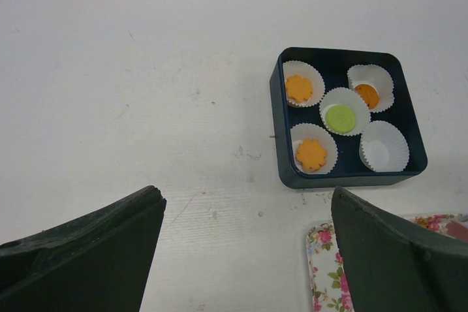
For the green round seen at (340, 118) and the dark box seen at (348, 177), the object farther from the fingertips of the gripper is the green round.
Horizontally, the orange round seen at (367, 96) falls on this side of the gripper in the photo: right
